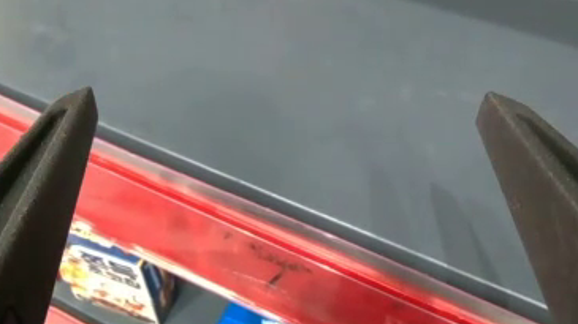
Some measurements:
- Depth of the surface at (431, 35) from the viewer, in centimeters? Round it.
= 26
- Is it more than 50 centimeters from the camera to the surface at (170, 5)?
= Nope
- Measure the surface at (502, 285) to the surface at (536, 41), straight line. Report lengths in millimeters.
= 134
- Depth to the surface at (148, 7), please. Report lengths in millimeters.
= 252
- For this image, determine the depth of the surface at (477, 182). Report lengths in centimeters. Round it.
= 21
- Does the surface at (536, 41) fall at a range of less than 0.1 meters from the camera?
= Nope
